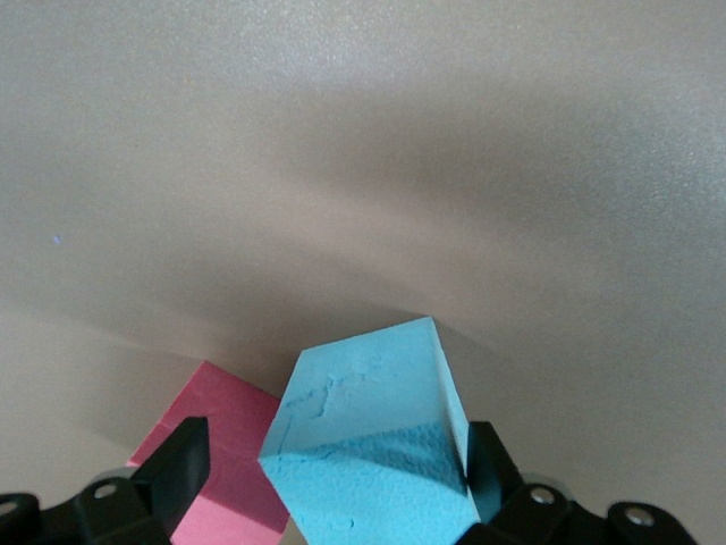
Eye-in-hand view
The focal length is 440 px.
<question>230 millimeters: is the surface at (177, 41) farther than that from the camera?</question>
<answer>nope</answer>
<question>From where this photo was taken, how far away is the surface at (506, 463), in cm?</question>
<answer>About 12.0 centimeters from the camera.</answer>
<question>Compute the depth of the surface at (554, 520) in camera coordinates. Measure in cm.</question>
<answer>Around 9.6 centimeters.</answer>
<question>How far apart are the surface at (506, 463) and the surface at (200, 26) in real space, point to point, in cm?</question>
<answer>roughly 16.7 centimeters</answer>
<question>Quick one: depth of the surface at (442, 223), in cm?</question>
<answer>The surface at (442, 223) sits about 16.4 centimeters away.</answer>
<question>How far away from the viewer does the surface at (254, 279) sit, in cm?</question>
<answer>The camera is 18.1 centimeters from the surface at (254, 279).</answer>
